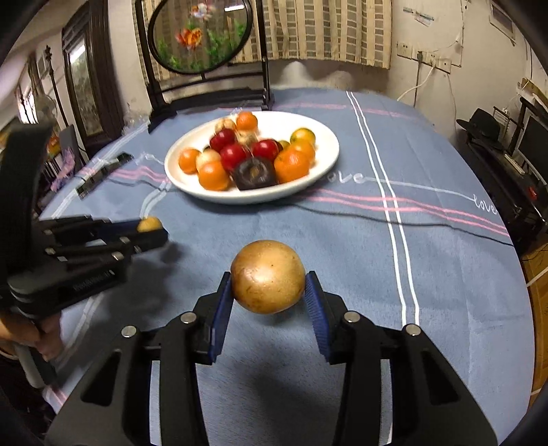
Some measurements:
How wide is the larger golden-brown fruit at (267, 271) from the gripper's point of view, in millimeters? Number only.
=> 42
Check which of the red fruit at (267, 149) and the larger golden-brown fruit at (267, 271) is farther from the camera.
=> red fruit
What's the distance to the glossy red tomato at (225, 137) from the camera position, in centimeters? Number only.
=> 26.5
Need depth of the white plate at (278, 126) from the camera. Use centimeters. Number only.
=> 36.0
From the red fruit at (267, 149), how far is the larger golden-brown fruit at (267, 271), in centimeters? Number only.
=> 16.8
